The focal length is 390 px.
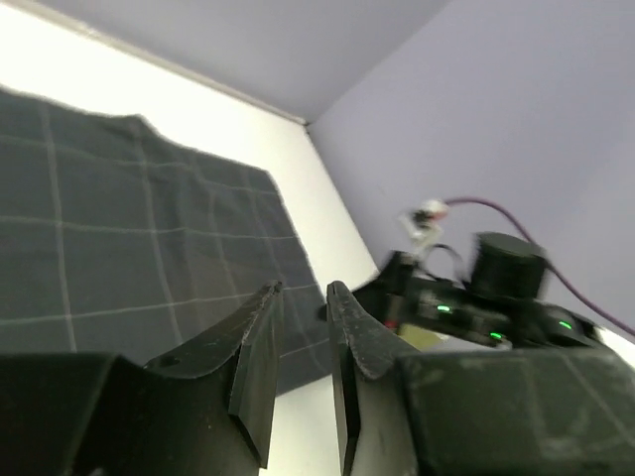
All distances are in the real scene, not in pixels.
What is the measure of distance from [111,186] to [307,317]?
30.6 centimetres

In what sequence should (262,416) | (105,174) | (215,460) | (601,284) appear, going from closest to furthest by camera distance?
(215,460) < (262,416) < (105,174) < (601,284)

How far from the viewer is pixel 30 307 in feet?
0.995

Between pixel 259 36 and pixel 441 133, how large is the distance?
414 millimetres

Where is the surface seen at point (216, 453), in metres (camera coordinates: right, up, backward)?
(-0.019, -0.038, -0.069)

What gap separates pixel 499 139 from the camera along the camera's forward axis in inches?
29.98

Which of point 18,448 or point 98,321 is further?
point 98,321

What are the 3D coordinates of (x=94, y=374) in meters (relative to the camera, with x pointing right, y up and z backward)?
(-0.021, -0.012, -0.036)

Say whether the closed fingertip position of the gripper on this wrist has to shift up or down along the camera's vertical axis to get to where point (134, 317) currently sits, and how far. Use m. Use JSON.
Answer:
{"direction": "down", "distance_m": 0.054}

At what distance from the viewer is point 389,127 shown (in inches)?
35.08

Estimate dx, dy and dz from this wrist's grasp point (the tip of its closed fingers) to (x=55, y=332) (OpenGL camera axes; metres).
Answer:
(-0.208, -0.056, -0.160)

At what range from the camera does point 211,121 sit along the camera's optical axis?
0.657 metres

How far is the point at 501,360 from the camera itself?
3.4 cm

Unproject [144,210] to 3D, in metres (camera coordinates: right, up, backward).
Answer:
(-0.197, 0.037, -0.432)

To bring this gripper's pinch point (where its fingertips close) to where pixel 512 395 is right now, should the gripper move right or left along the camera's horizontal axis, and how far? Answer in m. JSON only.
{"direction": "right", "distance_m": 0.022}

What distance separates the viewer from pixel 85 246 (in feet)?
1.188

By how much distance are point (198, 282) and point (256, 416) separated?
36.9cm

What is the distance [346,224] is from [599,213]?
0.465 meters

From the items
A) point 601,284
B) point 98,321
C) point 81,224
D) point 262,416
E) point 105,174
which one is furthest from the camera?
point 601,284

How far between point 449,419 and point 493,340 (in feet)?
1.393

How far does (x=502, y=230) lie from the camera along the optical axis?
0.756 metres

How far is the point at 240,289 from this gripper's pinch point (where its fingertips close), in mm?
360

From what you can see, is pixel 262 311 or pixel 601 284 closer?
pixel 262 311

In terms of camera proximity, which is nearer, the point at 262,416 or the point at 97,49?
the point at 262,416

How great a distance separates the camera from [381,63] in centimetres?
90.0

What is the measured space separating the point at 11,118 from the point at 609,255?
862 mm

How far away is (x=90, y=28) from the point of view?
555mm
